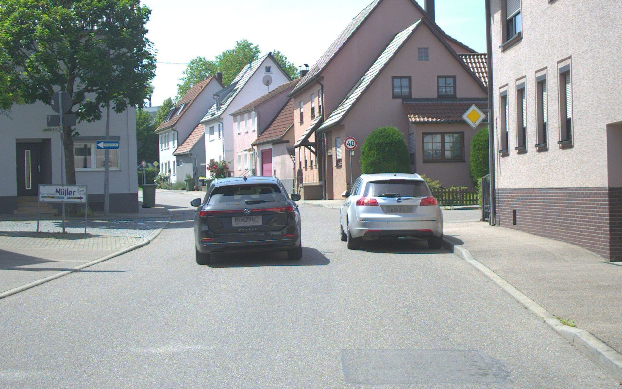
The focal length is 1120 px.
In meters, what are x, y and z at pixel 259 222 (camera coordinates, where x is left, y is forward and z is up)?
(0.82, 17.81, -0.43)

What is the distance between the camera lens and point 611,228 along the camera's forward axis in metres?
18.0

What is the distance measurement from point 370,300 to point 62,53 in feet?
78.7

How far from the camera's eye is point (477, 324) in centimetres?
1103

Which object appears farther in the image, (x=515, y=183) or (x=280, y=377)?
(x=515, y=183)

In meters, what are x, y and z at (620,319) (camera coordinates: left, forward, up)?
(-2.99, 10.80, -1.19)

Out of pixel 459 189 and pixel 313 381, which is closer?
pixel 313 381

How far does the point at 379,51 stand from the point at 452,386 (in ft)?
159

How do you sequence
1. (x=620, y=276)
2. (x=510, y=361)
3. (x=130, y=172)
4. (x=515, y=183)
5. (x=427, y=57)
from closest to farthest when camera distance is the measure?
(x=510, y=361) → (x=620, y=276) → (x=515, y=183) → (x=130, y=172) → (x=427, y=57)

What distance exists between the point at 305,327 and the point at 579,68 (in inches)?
417

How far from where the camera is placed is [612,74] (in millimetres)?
17798

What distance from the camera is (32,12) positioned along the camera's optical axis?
35.2 m

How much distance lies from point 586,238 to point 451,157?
99.3 ft

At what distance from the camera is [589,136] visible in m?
19.3

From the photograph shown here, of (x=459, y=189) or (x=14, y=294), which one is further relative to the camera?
(x=459, y=189)

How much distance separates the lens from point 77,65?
125ft

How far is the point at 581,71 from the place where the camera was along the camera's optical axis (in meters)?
19.6

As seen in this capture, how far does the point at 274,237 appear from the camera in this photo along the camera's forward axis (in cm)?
1777

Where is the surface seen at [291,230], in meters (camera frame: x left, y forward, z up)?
(0.31, 17.85, -0.58)

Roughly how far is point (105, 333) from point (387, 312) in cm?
302

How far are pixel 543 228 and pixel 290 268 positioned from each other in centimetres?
747

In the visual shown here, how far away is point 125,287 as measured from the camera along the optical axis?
15360 millimetres

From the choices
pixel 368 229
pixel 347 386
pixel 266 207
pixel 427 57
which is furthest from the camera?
pixel 427 57
